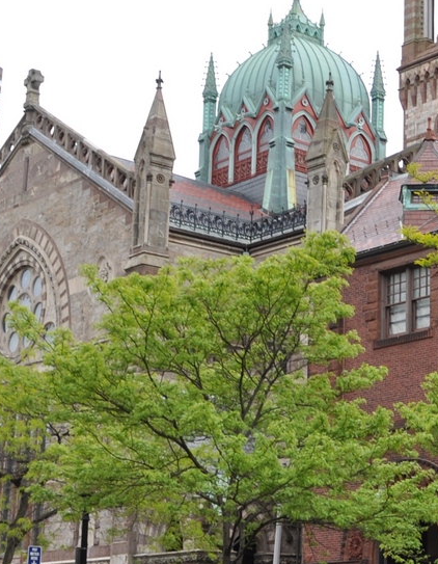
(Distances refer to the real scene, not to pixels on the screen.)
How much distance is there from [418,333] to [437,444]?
6.85 m

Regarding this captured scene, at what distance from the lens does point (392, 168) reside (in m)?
45.3

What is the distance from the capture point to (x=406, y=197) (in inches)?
1322

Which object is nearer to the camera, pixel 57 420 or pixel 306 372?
pixel 57 420

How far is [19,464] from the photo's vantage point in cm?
3361

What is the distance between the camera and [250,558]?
131 ft

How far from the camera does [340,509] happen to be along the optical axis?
22.8 metres

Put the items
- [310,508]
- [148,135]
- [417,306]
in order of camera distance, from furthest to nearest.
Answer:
[148,135], [417,306], [310,508]

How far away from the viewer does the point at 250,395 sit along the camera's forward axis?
2468 cm

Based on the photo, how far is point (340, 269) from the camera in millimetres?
24943

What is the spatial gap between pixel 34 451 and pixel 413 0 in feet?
174

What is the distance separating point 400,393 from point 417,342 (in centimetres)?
122

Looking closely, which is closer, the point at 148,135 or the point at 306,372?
the point at 306,372

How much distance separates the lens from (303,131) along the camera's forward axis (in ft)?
233

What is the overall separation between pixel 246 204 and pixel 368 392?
1096 inches

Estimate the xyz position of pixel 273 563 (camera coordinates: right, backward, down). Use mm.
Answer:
(1286, -32977, 6601)

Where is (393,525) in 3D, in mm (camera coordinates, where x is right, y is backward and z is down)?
(2899, -23146, 4022)

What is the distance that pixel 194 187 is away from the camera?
5853 cm

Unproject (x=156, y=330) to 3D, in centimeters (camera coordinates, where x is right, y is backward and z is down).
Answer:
(-108, -2429, 84)

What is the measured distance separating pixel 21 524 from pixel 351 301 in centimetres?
926

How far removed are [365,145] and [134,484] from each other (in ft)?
172

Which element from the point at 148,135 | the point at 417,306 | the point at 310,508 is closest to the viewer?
the point at 310,508

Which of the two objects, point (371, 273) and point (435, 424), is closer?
point (435, 424)
